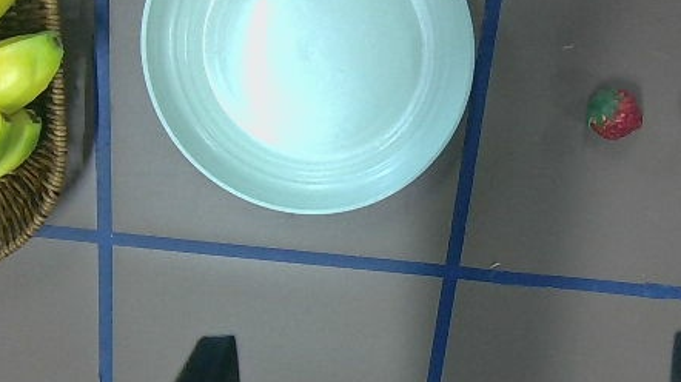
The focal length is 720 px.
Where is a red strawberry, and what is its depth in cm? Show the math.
Position in the image: (613, 113)
Edge pixels: (587, 113), (641, 113)
Span in the image = 641 - 587 = 54 px
Actual span ≈ 3.2 cm
Distance from the camera = focal length · actual span / span in the image = 720 · 3.2 / 54 = 42.7 cm
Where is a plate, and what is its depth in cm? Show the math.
Position in the image: (308, 40)
Edge pixels: (142, 46), (473, 46)
Span in the image = 473 - 142 = 331 px
Actual span ≈ 19.5 cm
Distance from the camera = focal length · actual span / span in the image = 720 · 19.5 / 331 = 42.4 cm
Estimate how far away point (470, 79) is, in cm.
43.2
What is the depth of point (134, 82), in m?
0.456
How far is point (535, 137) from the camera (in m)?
0.469
